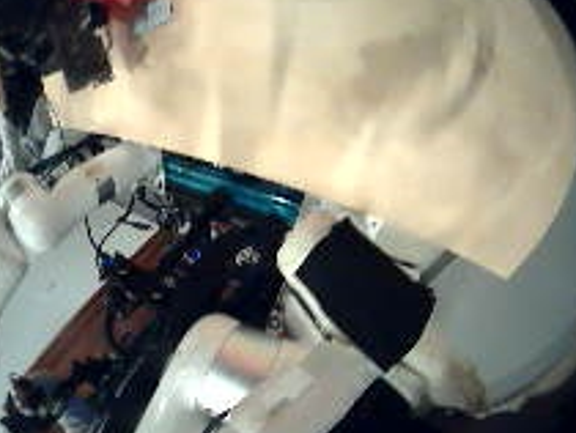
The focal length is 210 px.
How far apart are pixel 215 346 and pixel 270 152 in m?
0.24

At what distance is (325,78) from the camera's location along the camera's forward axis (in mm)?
208

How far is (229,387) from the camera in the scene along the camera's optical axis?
0.415 ft

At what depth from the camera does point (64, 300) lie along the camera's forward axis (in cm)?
87.6

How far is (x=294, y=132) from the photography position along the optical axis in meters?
0.26

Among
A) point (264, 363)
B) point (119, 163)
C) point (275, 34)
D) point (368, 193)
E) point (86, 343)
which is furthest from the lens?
point (86, 343)

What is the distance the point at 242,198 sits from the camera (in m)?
0.41

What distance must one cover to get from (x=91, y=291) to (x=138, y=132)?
61.38 inches

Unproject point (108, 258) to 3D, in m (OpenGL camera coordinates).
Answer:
(-0.263, -0.066, -0.229)

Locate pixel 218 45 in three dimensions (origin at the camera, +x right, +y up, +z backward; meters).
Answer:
(-0.076, 0.219, -0.203)

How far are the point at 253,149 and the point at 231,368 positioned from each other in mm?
264

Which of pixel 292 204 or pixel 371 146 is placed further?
pixel 292 204

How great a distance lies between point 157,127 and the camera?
0.30m

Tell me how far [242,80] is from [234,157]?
113mm

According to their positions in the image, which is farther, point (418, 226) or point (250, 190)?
point (250, 190)

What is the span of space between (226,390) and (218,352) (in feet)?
0.11

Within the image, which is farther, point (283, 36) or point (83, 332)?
point (83, 332)

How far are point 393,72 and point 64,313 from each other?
1.98m

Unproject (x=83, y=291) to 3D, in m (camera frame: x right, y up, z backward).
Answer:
(-1.496, -0.595, -1.003)

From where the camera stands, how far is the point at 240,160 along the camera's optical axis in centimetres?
30.0

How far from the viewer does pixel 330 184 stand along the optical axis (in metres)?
0.29

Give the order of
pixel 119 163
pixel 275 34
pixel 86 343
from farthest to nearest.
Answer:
pixel 86 343 → pixel 119 163 → pixel 275 34

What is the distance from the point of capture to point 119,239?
1.49 metres
